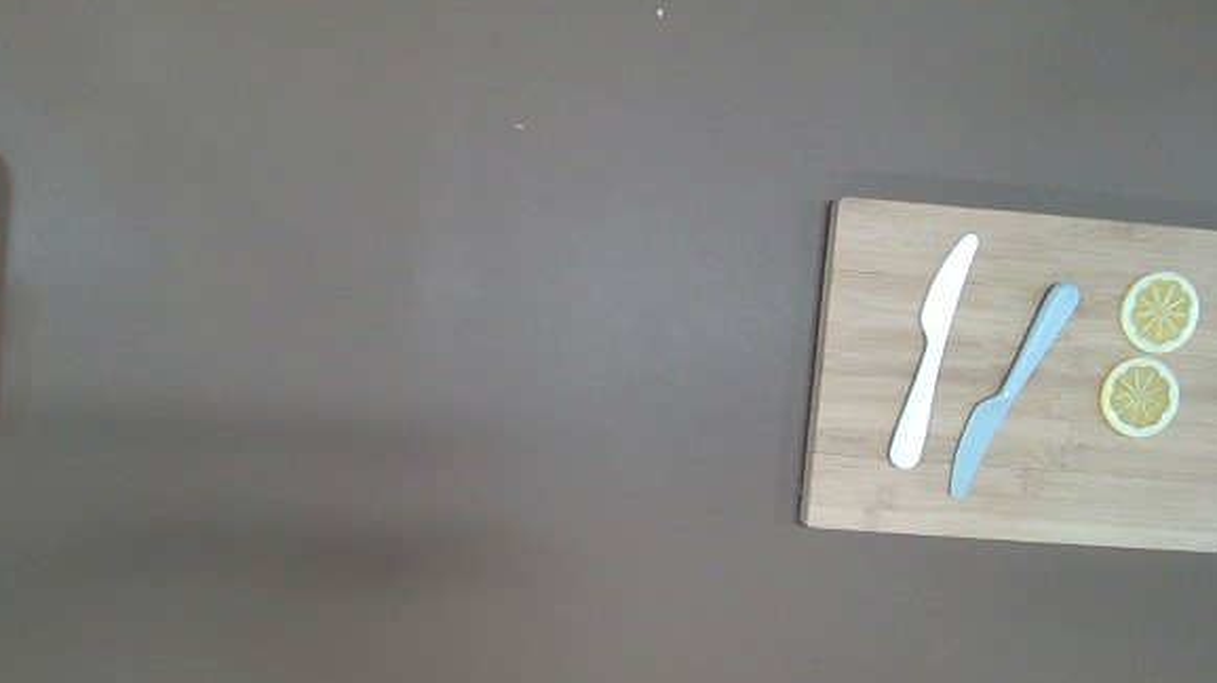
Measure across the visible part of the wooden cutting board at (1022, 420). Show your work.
True size ≈ 23.5 cm
Edges: (1014, 539), (1037, 215)
Size in the image = √((1037 − 1014)² + (539 − 215)²) = 325 px
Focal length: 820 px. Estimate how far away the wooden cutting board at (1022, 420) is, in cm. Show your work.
Distance = focal length × true size ÷ size in the image = 820 × 23.5 ÷ 325 = 59.3 cm
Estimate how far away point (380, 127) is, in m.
0.567
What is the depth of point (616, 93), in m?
0.573
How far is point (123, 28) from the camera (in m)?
0.553
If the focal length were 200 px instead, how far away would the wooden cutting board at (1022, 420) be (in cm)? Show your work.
Distance = focal length × true size ÷ size in the image = 200 × 23.5 ÷ 325 = 14.5 cm
